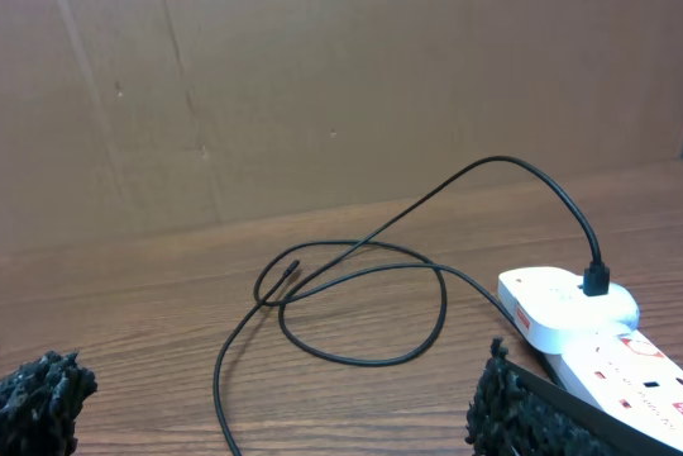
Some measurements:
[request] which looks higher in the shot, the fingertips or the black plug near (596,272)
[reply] In the shot, the black plug near (596,272) appears higher than the fingertips.
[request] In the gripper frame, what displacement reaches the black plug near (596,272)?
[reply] Shift 21.5 cm right, 7.4 cm down and 17.1 cm forward.
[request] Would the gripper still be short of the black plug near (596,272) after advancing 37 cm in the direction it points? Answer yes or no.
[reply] No.
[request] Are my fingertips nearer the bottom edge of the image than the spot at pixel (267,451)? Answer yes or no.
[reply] No.
